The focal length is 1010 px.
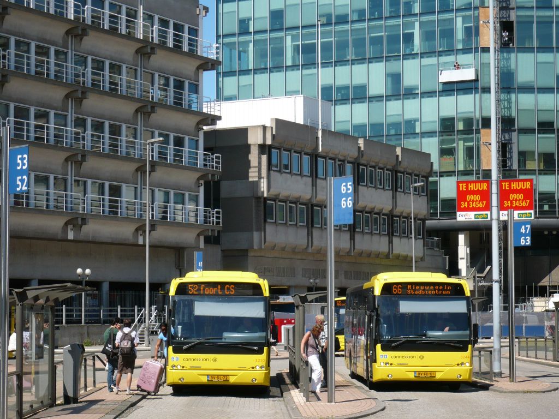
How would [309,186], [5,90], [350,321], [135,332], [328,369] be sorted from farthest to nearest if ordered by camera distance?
[309,186] > [5,90] > [350,321] > [135,332] > [328,369]

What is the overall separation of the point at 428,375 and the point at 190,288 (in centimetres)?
597

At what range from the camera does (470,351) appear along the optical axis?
950 inches

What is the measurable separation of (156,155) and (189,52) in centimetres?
670

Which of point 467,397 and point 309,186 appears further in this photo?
point 309,186

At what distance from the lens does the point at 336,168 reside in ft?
227

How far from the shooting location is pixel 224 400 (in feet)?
74.8

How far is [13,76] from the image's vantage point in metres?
49.2

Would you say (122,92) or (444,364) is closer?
(444,364)

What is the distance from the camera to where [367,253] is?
73.0 m

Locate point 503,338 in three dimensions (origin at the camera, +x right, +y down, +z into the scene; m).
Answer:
(13.87, 7.99, 62.81)

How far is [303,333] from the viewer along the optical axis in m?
25.8

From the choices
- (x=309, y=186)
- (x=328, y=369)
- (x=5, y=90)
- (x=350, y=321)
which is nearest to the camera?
(x=328, y=369)

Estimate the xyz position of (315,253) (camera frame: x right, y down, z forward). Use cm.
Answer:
(243, 302, 6894)

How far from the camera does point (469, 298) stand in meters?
24.9

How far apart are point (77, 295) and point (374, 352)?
32.7m

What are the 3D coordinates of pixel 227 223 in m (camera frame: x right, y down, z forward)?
(-3.24, 0.87, 63.12)

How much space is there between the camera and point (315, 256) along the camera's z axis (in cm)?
6912

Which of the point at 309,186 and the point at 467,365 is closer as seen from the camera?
the point at 467,365

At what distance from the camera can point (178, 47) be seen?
6103 centimetres

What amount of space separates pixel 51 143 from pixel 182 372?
30708mm

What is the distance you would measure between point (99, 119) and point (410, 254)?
3190 cm

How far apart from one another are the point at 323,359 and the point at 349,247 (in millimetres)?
46042
